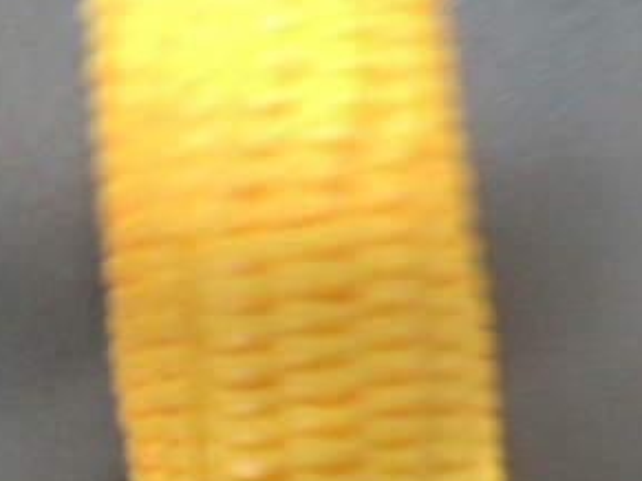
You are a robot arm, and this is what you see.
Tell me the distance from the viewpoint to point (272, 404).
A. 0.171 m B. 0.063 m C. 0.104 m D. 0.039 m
C.

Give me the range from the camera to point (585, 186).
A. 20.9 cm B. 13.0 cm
B.

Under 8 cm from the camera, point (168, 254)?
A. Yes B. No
B.

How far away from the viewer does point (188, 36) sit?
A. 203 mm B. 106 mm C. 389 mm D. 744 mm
B.

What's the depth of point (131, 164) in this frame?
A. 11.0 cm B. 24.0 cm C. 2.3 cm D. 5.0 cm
A.

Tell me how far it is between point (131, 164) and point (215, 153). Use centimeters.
1.2 cm

